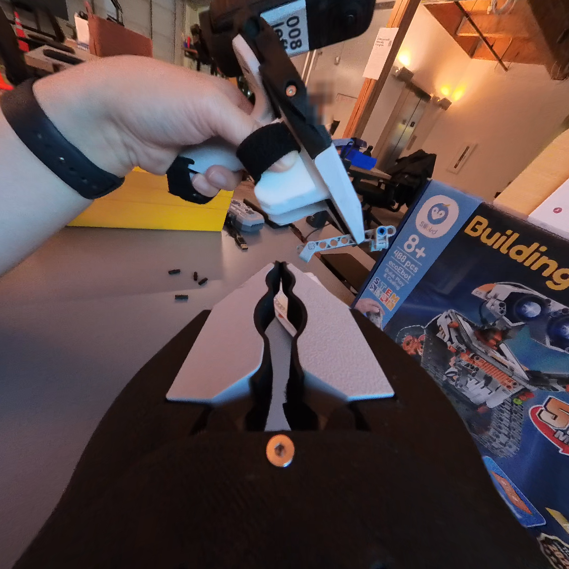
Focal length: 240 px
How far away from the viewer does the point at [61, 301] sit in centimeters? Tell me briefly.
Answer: 26.4 cm from the camera.
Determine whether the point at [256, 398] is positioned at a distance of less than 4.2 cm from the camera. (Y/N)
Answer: N.
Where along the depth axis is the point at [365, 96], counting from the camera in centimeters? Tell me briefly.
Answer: 292.8 cm or so.
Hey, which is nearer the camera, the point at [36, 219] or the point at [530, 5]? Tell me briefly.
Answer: Closer: the point at [36, 219]
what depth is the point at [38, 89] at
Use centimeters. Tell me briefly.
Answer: The camera is 13.4 cm from the point at [38, 89].
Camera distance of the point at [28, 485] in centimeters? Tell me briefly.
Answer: That's 15.5 cm.
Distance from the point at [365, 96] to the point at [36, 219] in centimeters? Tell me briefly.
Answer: Just about 376.0 cm.
